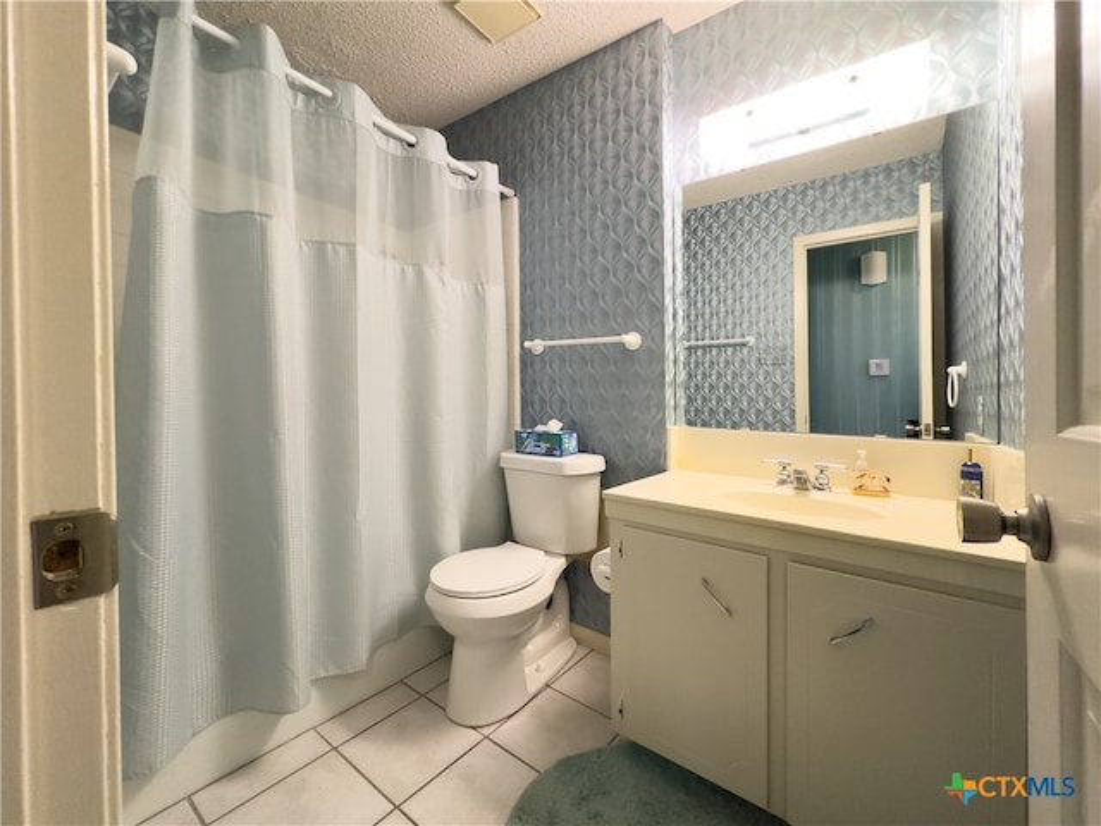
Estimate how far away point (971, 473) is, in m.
1.082
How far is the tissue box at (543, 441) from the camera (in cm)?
175.4
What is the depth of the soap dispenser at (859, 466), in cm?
128.9
